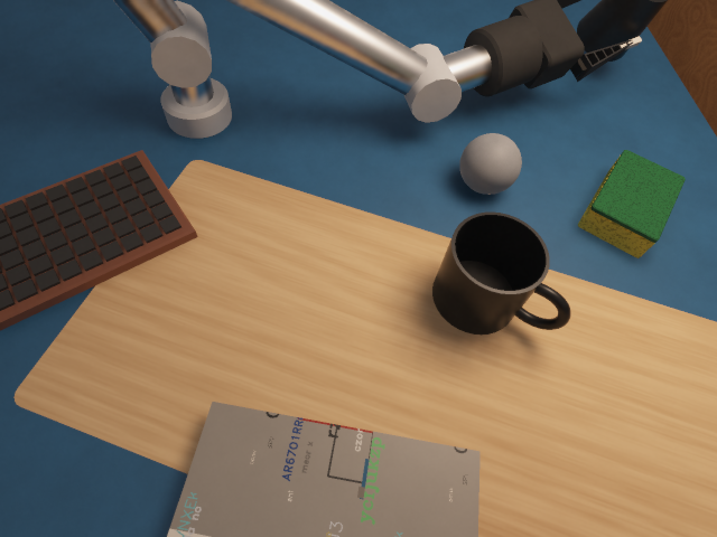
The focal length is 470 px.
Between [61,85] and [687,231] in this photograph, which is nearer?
[687,231]

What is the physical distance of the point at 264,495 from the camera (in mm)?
334

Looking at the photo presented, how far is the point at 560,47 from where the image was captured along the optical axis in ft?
1.712

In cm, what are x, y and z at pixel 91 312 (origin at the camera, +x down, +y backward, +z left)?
(4.0, -41.9, 23.9)

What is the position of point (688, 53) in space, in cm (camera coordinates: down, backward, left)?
(-36.7, -79.7, -56.2)

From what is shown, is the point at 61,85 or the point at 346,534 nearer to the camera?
the point at 346,534

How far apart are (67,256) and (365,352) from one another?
286 millimetres

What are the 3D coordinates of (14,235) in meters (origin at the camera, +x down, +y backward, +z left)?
(-0.031, -0.439, 0.323)

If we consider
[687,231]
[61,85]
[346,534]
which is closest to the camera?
[346,534]

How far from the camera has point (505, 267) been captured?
45.6 cm

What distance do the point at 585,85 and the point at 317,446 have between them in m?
0.594

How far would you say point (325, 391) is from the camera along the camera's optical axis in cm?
39.6

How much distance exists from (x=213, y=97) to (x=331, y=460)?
40.7 centimetres

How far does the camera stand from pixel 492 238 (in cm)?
43.7

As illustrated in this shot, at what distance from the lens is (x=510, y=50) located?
1.652ft

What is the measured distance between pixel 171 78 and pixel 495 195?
0.364 meters

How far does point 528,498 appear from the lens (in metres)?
0.363

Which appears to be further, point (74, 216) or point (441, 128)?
point (441, 128)

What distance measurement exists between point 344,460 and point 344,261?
0.191 metres

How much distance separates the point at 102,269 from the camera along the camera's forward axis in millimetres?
427

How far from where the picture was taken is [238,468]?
342 mm

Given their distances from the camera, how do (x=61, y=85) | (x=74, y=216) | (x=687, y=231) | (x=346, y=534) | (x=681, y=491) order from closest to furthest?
1. (x=346, y=534)
2. (x=681, y=491)
3. (x=74, y=216)
4. (x=687, y=231)
5. (x=61, y=85)

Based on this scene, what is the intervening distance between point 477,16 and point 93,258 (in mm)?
639
